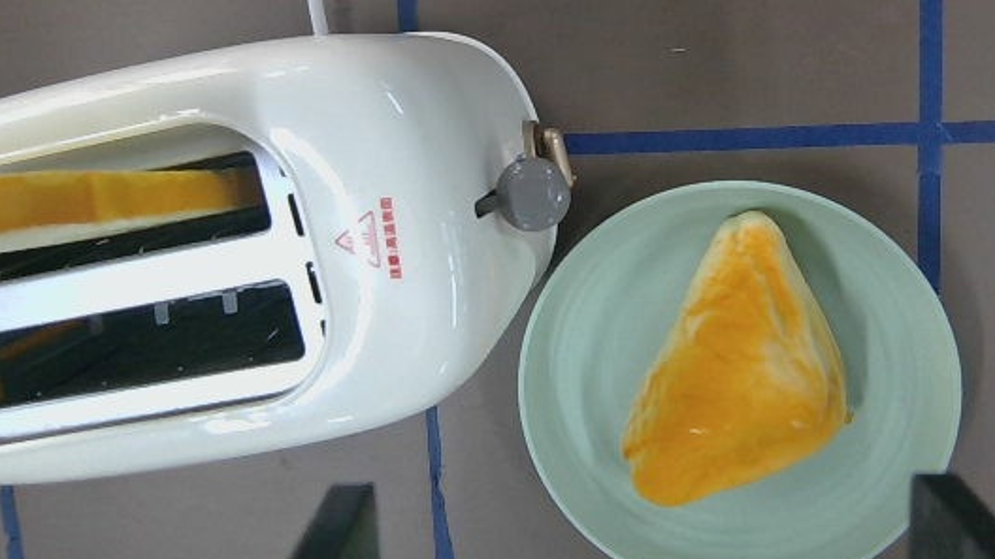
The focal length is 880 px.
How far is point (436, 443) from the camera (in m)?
0.45
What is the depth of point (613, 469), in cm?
42.9
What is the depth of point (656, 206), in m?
0.39
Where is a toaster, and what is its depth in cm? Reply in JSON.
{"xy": [319, 311], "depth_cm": 27.2}
